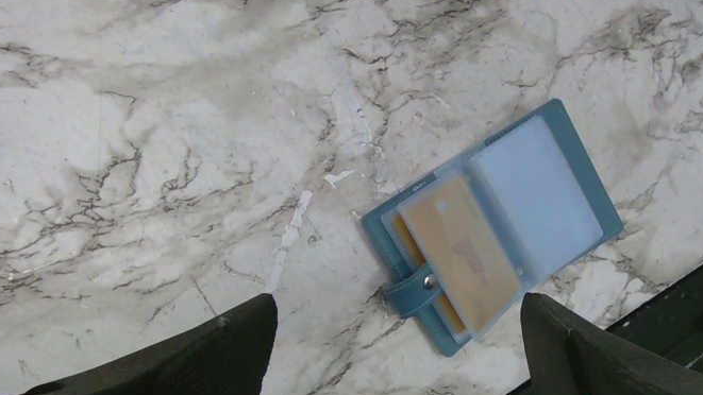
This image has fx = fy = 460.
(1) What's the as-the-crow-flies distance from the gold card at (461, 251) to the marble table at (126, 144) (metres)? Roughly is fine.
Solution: About 0.19 metres.
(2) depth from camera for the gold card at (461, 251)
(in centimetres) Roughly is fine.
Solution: About 28 centimetres.
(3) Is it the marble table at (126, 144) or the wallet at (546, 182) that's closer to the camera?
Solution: The marble table.
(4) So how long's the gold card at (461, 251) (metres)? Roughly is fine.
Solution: About 0.09 metres.
